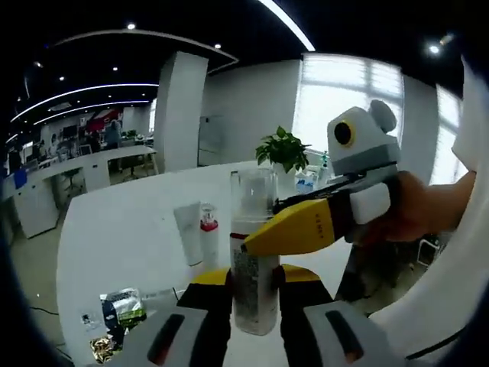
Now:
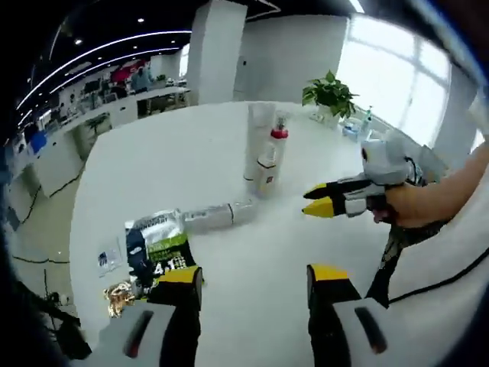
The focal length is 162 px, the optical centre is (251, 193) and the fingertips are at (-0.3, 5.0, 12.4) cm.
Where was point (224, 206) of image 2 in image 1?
[169, 290]
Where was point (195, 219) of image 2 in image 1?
[148, 300]
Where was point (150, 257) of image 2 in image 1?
[121, 323]
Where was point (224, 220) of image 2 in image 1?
[169, 300]
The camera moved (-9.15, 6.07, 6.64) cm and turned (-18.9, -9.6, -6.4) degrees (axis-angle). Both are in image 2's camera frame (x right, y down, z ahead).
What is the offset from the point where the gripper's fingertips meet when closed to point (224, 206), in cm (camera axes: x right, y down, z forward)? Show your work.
Same point in image 1: (169, 290)
Lens distortion: too large to triangulate
Depth ~ 26.9 cm
Right of the camera ~ -4.7 cm
Down from the camera ~ 2.1 cm
Offset = (right, down, depth) - fingertips = (-4.7, 2.1, 26.9) - (-0.3, 5.0, 12.4) = (-4.4, -2.9, 14.5) cm
Is that point where the fingertips would close? no
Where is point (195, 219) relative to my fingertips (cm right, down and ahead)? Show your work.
Same point in image 1: (148, 300)
Lens distortion: too large to triangulate
Depth ~ 24.7 cm
Right of the camera ~ -9.0 cm
Down from the camera ~ 4.2 cm
Offset = (right, down, depth) - fingertips = (-9.0, 4.2, 24.7) - (-0.3, 5.0, 12.4) = (-8.7, -0.8, 12.3) cm
Is that point where the fingertips would close? no
